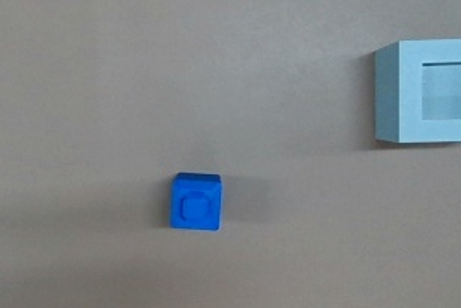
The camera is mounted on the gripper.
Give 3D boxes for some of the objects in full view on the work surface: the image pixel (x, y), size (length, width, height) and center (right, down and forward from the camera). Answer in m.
1. blue cube: [195, 197], [0.048, 0.045, 0.082], [-0.033, 0.043, 0.565] m

